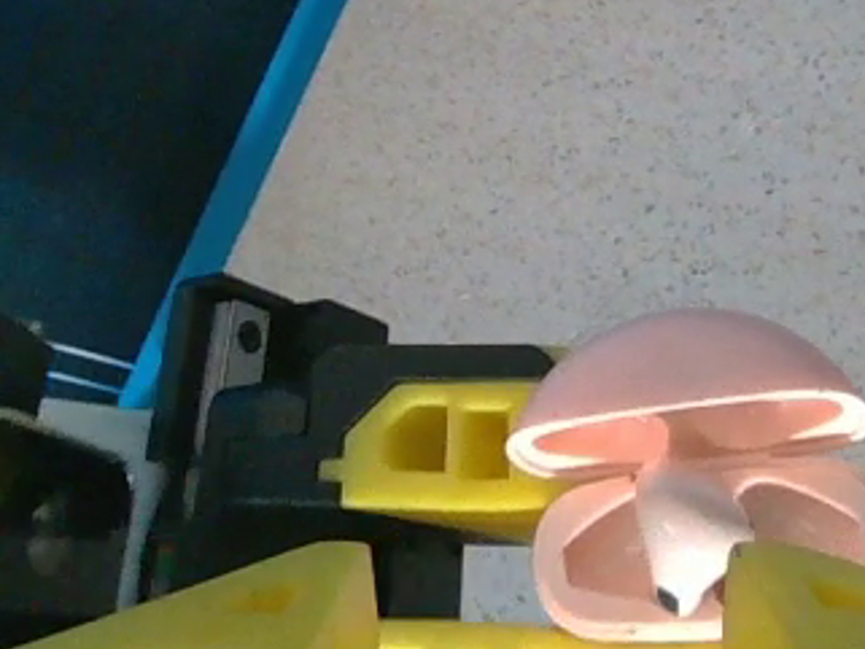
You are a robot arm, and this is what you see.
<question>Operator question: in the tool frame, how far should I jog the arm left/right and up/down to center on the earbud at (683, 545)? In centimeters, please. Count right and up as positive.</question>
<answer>[1.7, -2.4]</answer>
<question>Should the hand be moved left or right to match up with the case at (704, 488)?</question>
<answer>right</answer>
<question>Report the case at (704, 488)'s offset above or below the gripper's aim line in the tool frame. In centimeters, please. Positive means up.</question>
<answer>-2.0</answer>
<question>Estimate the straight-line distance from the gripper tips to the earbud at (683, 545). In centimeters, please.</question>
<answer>4.2</answer>
